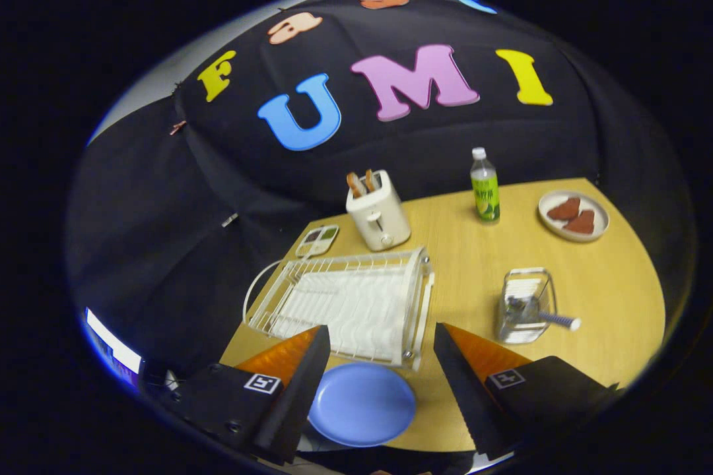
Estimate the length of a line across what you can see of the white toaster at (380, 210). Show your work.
True size ≈ 12.3 cm
Endpoints: (355, 223), (400, 201)
Size in the image = √((400 − 355)² + (223 − 201)²) = 50 px
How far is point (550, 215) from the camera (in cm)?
41.0
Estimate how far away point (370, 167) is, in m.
0.73
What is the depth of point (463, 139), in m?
0.59
